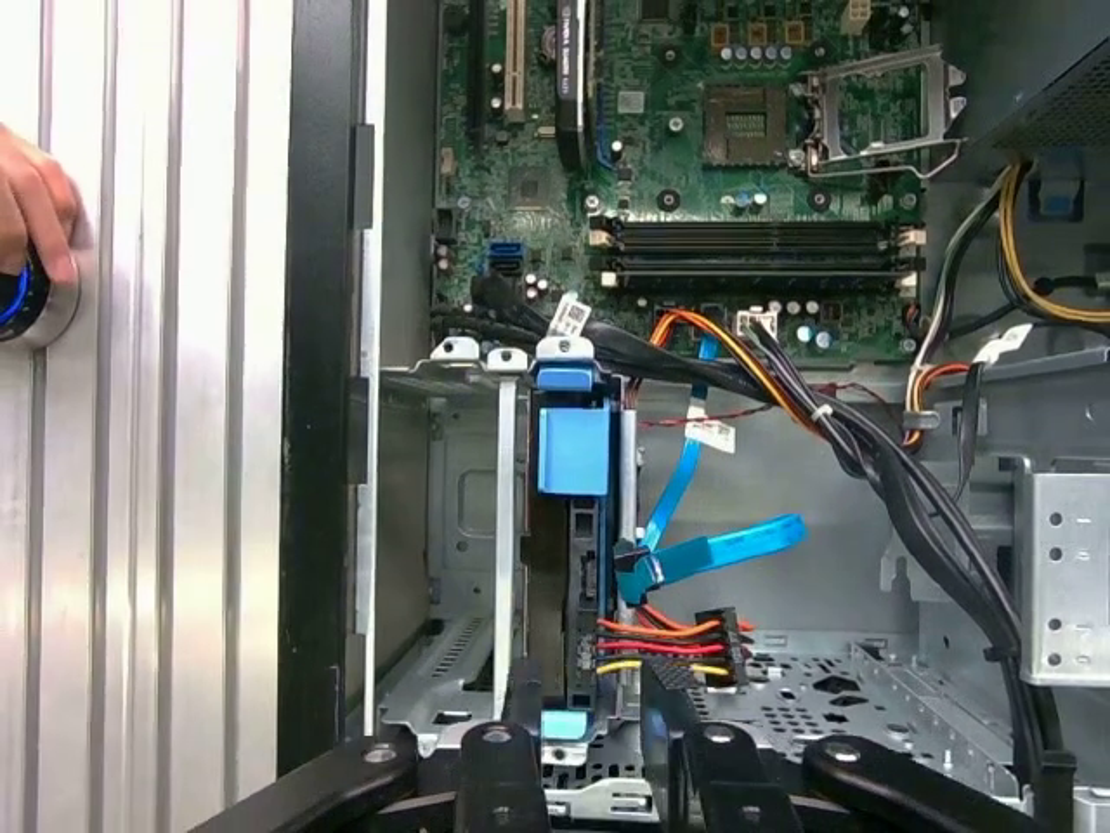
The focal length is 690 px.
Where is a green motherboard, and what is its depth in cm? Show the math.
Pixel: (691, 85)
Endpoints: (437, 179), (917, 183)
Apparent size = √((917 − 437)² + (183 − 179)²) = 480 px
True size ≈ 24.1 cm
Distance from the camera = focal length × true size / apparent size = 690 × 24.1 / 480 = 34.6 cm
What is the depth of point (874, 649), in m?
0.350
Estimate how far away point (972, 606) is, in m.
0.232
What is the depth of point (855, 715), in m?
0.274
